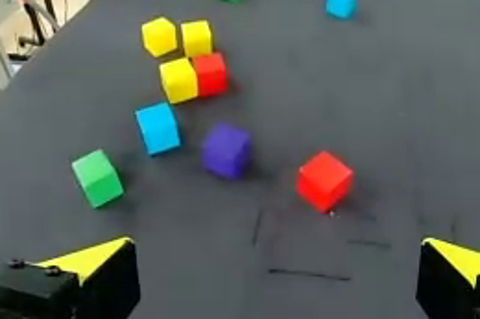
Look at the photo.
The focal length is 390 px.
From the camera's view, would pushing the blue cube at (156, 120) on its left side make it slide toward the purple cube at (229, 144)?
Answer: yes
If a box is put right beside the red cube at (324, 181) on its right-hand side in the picture, is it horizontally closer to the purple cube at (229, 144) than the red cube at (324, 181) is?
Answer: no
To widen the gap between the blue cube at (156, 120) and the red cube at (324, 181) by moving only the red cube at (324, 181), should it be shoved right or left in the image?
Answer: right
